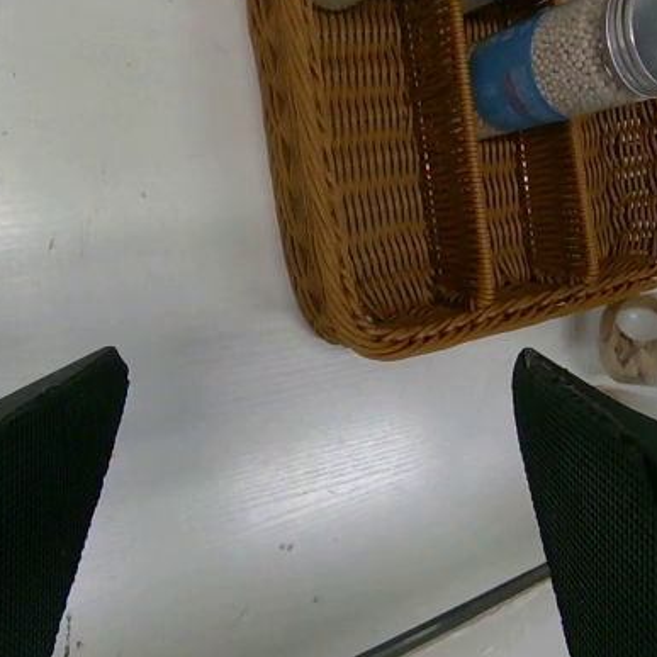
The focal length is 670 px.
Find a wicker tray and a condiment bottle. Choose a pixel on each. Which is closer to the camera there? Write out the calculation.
Wicker tray: at (433, 238), depth: about 41.8 cm
Condiment bottle: at (625, 43), depth: about 29.7 cm
Compare the depths: 29.7 < 41.8
Closer to the camera: condiment bottle
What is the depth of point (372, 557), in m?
0.41
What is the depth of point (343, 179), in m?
0.39
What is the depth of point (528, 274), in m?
0.46
